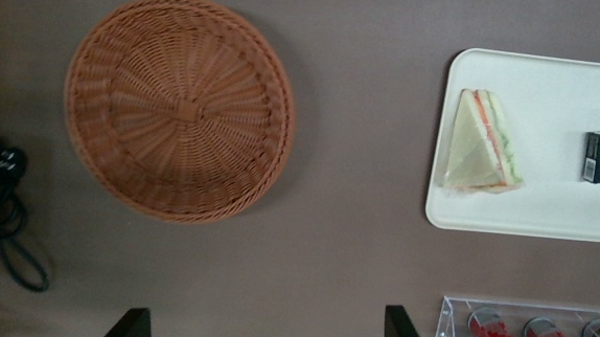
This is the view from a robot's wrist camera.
Does the basket measure less than 500mm from side to side? True or false? Answer: true
How far is the sandwich from where the picture was taken? I need it in mm. Roughly is fine. Answer: 557mm
Guess how far the basket is from the lens. I need it in mm. Roughly is fine. Answer: 552mm
